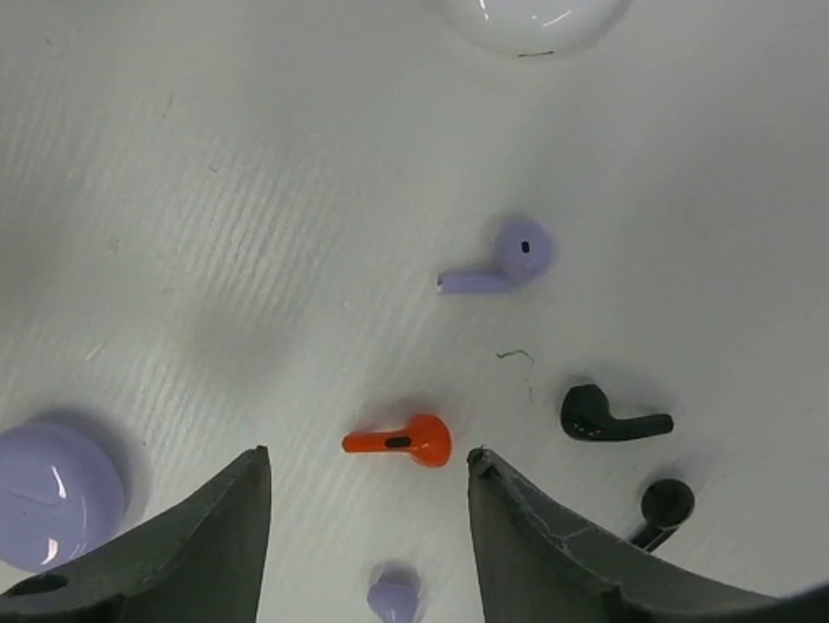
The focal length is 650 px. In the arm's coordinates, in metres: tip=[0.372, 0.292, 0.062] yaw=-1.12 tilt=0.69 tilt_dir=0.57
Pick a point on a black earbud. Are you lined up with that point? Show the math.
Black earbud: pixel (669, 501)
Where the gripper would land if it went straight down: (386, 411)
Error right in the picture ≈ 0.083 m
Error up in the picture ≈ -0.023 m
Picture right, in the arm's axes = (cos(yaw), sin(yaw)) = (cos(-1.12), sin(-1.12)) = (0.436, -0.900)
Picture up, in the arm's axes = (-sin(yaw), cos(yaw)) = (0.900, 0.436)
Move = error right * picture right + error up * picture up = 0.083 * (0.436, -0.900) + (-0.023) * (0.900, 0.436) = (0.015, -0.085) m
Target = tip + move = (0.372, 0.292) + (0.015, -0.085) = (0.387, 0.207) m
Length of the move = sqrt(0.015^2 + (-0.085)^2) = 0.086 m
Lined up (within 0.02 m)? 0.086 >= 0.02, so no
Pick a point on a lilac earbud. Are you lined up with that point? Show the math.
Lilac earbud: pixel (527, 252)
Where the gripper would land if it went straight down: (386, 411)
Error right in the picture ≈ 0.038 m
Error up in the picture ≈ 0.047 m
Picture right, in the arm's axes = (cos(yaw), sin(yaw)) = (cos(-1.12), sin(-1.12)) = (0.436, -0.900)
Picture up, in the arm's axes = (-sin(yaw), cos(yaw)) = (0.900, 0.436)
Move = error right * picture right + error up * picture up = 0.038 * (0.436, -0.900) + 0.047 * (0.900, 0.436) = (0.059, -0.014) m
Target = tip + move = (0.372, 0.292) + (0.059, -0.014) = (0.431, 0.278) m
Length of the move = sqrt(0.059^2 + (-0.014)^2) = 0.061 m
Lined up (within 0.02 m)? 0.061 >= 0.02, so no
